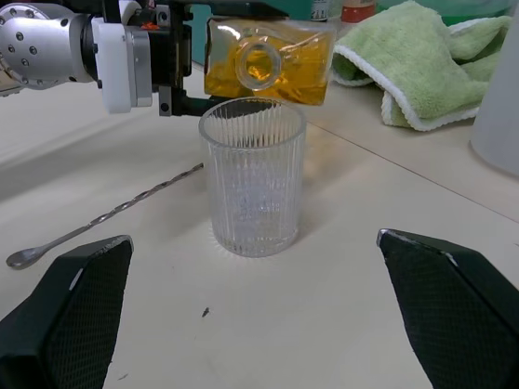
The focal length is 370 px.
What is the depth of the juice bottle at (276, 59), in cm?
24.9
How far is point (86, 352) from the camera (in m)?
0.071
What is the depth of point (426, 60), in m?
0.352
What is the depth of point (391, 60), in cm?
36.8
